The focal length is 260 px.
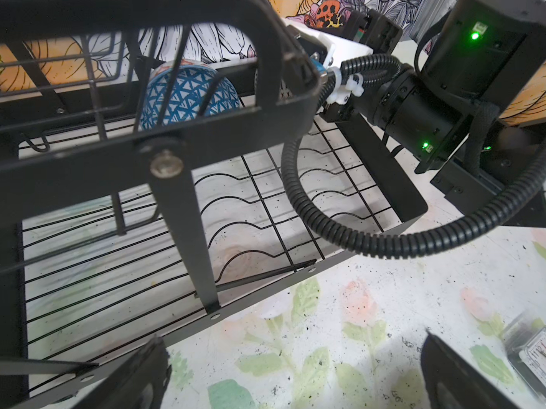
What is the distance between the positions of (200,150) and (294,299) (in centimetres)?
25.0

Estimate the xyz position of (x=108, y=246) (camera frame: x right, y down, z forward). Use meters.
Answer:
(-0.179, 0.043, 0.301)

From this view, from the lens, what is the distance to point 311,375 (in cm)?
26.1

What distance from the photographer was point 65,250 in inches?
11.52

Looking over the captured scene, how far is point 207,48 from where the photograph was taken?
1.568 feet

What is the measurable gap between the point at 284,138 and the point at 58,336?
28.7 cm

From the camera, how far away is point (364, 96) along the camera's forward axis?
0.824 ft

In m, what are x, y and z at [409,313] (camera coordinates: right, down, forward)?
(0.164, 0.123, 0.296)

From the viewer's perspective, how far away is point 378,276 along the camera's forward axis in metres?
0.316

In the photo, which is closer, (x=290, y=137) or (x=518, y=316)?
(x=290, y=137)

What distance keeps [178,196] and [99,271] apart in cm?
26.1

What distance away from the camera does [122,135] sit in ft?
0.223

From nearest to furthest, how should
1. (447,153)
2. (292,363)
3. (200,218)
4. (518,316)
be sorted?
(200,218)
(447,153)
(292,363)
(518,316)

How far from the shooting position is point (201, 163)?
8.2cm

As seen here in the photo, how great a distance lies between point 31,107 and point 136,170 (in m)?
0.347

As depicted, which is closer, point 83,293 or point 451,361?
point 451,361

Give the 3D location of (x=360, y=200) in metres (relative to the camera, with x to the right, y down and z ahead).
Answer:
(0.119, -0.006, 0.341)

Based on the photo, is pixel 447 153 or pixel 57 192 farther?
pixel 447 153

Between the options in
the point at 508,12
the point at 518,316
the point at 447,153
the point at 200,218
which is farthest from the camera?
the point at 518,316

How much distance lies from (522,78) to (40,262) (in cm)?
43.5

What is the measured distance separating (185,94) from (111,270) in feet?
0.627

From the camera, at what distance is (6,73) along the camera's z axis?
403 mm

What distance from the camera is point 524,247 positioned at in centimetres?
35.3
